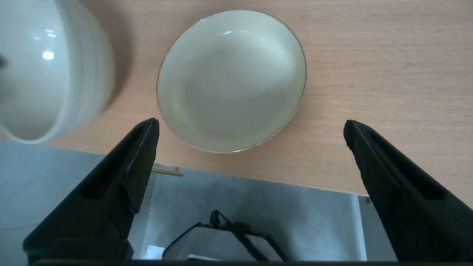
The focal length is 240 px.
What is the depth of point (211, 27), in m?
0.26
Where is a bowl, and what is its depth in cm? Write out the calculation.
Pixel: (230, 86)
Endpoints: (157, 81), (305, 81)
Apparent span = 305 − 157 = 148 px
Real span ≈ 14.7 cm
Distance = focal length × real span ÷ apparent span = 240 × 14.7 ÷ 148 = 23.8 cm
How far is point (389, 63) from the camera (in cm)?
22.6
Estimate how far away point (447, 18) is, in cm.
22.4
